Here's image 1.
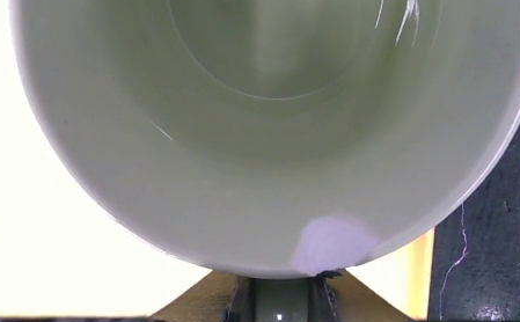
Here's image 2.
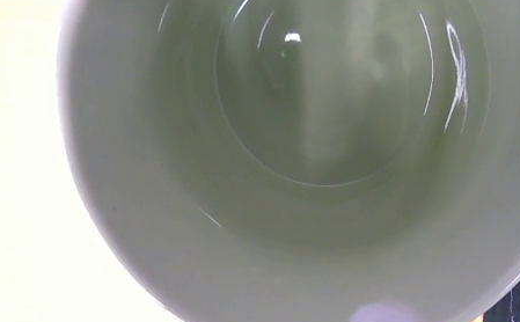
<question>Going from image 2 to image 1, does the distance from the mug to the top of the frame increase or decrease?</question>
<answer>Decrease.</answer>
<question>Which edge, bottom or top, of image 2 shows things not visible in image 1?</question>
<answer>Top.</answer>
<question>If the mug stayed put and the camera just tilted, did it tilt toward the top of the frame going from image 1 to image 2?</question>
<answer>Yes.</answer>
